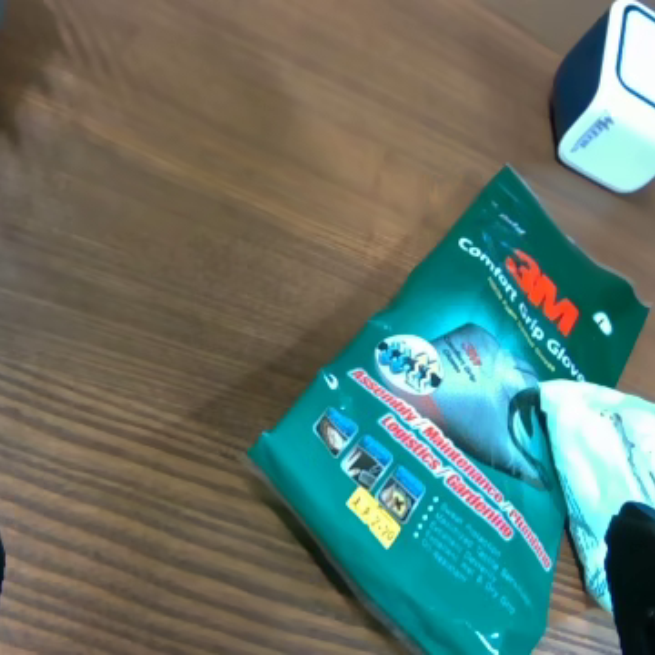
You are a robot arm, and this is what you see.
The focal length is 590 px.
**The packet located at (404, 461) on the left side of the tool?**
no

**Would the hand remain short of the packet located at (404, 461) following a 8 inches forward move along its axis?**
no

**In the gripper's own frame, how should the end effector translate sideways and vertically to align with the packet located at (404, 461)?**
right by 1.5 inches; down by 3.0 inches

